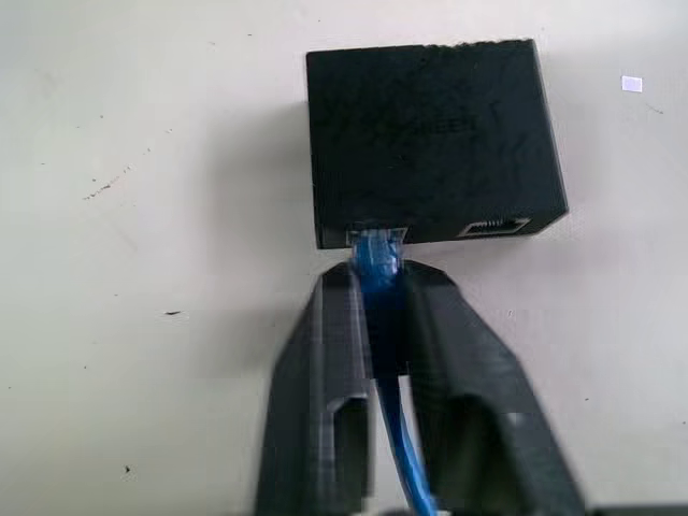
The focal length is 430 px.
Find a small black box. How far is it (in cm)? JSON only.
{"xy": [433, 140], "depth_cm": 9.1}
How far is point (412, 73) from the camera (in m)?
0.095
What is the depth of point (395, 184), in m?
0.090
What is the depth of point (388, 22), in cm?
12.3
